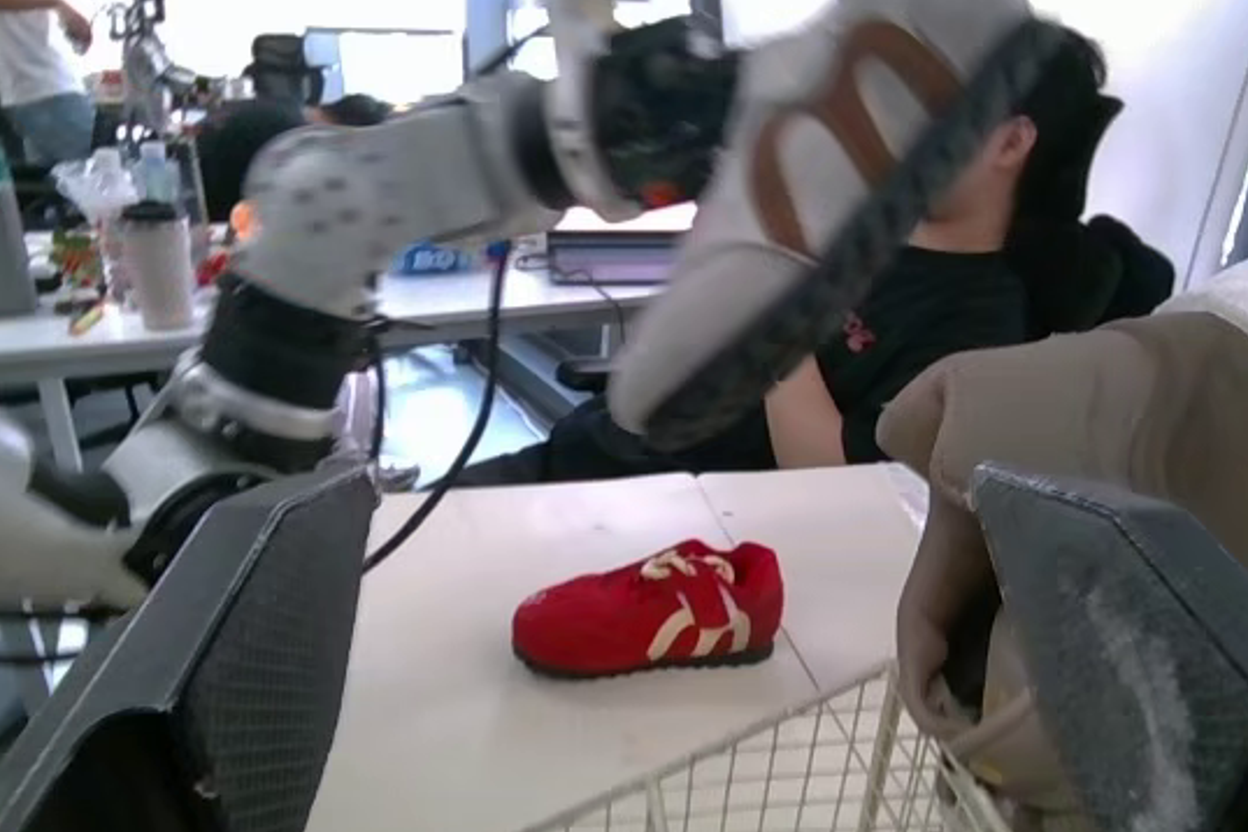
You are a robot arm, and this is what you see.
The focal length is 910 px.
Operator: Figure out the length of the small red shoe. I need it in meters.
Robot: 0.16 metres.
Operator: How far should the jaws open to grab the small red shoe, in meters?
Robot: 0.06 metres.
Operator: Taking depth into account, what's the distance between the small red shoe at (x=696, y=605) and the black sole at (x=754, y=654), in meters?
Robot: 0.06 metres.
